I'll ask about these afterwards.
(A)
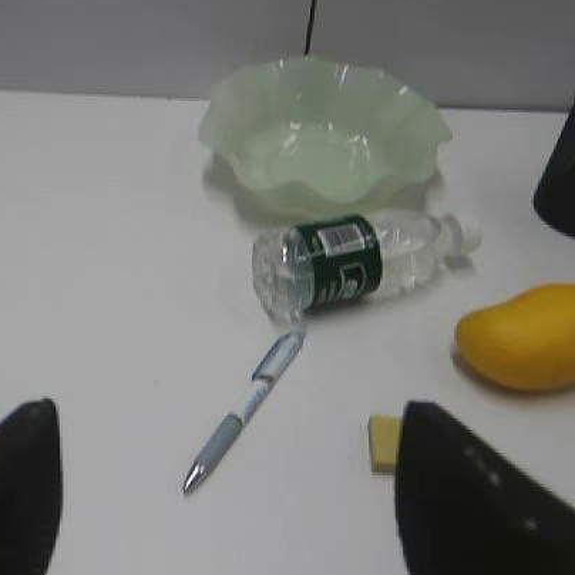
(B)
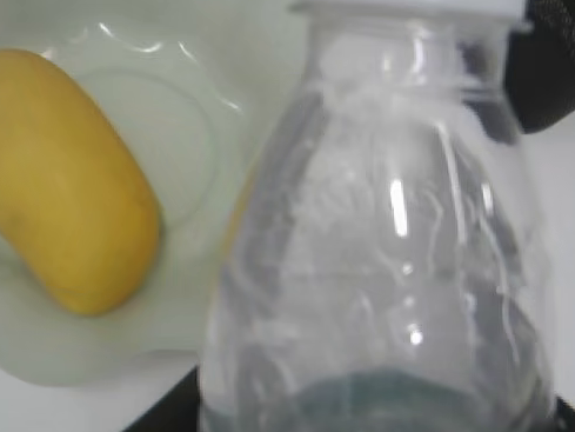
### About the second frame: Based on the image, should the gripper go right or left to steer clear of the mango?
right

